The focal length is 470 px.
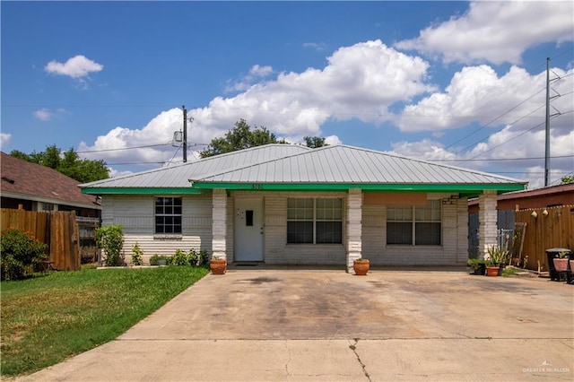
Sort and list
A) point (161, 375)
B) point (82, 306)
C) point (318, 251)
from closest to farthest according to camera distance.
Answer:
1. point (161, 375)
2. point (82, 306)
3. point (318, 251)

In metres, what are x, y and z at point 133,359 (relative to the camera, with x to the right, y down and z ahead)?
(-1.93, 2.11, 5.86)

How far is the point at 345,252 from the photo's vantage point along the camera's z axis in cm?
1616

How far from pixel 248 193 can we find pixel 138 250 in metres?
4.36

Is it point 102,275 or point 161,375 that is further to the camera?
point 102,275

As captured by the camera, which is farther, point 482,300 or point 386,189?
point 386,189

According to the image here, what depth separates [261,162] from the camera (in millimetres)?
15961

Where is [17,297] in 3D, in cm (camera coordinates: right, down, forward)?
(-582, 229, 1009)

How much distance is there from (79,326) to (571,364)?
695 cm

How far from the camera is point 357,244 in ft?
47.6

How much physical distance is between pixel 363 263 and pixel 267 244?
3963 mm

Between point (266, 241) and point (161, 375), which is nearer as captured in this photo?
point (161, 375)

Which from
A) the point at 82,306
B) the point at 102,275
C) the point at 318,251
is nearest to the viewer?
the point at 82,306

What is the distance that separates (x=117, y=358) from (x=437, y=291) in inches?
303

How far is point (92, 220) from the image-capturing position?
18.9 meters

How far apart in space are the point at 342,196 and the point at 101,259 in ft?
28.6

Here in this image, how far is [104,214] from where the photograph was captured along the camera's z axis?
16750 mm

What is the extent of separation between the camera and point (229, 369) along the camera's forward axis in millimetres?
5453

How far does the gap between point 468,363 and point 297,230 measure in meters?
11.0

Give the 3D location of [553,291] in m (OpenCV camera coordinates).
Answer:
(6.45, 2.44, 11.30)

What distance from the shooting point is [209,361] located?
226 inches

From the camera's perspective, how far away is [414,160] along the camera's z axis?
16.7 m

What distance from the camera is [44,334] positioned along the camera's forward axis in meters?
6.95
